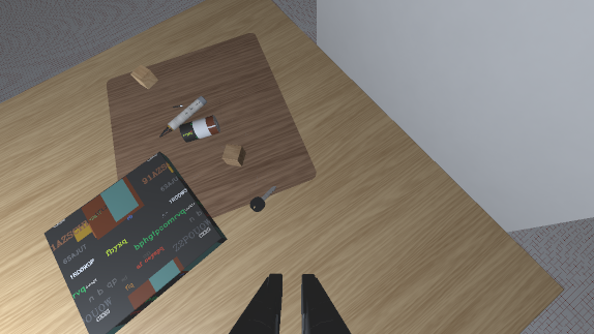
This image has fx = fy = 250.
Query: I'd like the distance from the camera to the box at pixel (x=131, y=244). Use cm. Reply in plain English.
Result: Looks like 37.1 cm.
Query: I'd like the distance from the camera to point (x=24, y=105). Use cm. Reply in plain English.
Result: Looks like 52.1 cm.
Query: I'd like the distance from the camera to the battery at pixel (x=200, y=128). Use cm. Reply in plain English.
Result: Looks like 43.5 cm.
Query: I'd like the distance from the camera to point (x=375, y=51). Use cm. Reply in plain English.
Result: Looks like 71.0 cm.
